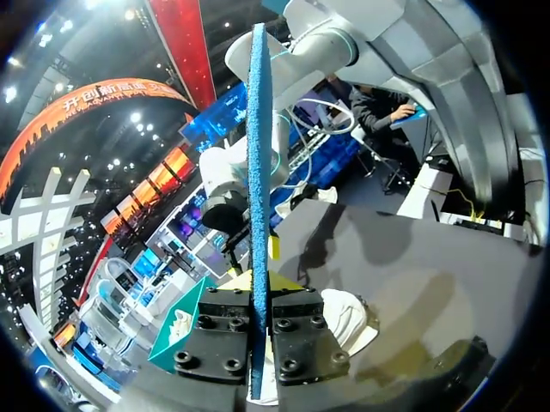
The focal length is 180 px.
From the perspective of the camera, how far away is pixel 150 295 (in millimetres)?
4112

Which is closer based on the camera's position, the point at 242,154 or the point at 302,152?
the point at 242,154

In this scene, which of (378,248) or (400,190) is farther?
(400,190)

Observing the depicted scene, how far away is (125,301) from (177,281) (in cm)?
184.4

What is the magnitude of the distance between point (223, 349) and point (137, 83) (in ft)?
15.306

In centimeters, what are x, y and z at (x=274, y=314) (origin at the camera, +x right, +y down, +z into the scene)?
(0.3, 5.1, 7.4)

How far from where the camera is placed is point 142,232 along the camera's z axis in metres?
5.371

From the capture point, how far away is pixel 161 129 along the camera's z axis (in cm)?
478.8

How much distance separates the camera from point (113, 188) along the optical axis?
4788mm

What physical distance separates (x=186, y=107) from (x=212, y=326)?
6.240 meters

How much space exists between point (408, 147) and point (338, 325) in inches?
51.29

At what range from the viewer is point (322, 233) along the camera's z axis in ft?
2.015

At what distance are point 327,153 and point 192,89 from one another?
3.995 metres

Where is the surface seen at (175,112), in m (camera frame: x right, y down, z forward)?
(-2.913, -2.926, 4.618)

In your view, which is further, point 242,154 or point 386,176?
point 386,176

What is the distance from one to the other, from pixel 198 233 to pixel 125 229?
3.059 metres

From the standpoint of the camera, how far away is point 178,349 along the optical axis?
0.365 meters

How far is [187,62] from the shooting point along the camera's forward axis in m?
2.834

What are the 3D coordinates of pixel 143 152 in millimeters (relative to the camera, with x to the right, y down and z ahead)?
(-4267, -1816, 4970)

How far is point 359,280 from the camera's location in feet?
1.101

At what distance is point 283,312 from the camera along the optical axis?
73mm

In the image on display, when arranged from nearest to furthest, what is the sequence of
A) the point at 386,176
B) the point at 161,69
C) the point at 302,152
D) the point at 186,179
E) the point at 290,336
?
the point at 290,336 → the point at 386,176 → the point at 302,152 → the point at 161,69 → the point at 186,179

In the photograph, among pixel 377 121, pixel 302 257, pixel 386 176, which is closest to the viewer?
pixel 302 257
